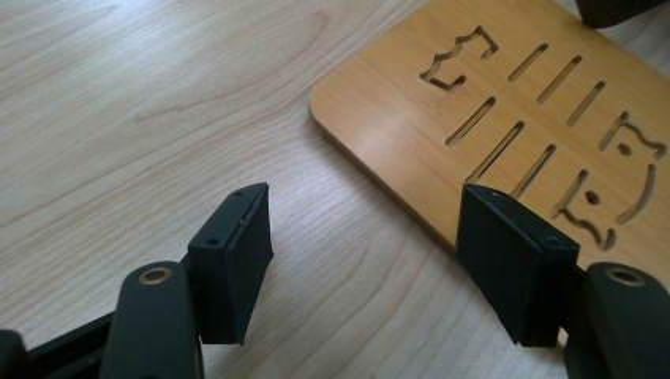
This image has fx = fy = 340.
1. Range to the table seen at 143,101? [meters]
I'd estimate 0.135 meters.
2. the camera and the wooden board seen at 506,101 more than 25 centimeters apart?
No.
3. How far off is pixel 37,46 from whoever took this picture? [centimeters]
The depth is 13.9 centimeters.
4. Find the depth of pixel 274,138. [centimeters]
Estimated at 13.5 centimeters.
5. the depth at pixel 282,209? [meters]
It's roughly 0.125 meters from the lens.
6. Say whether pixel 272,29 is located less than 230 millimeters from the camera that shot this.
Yes.
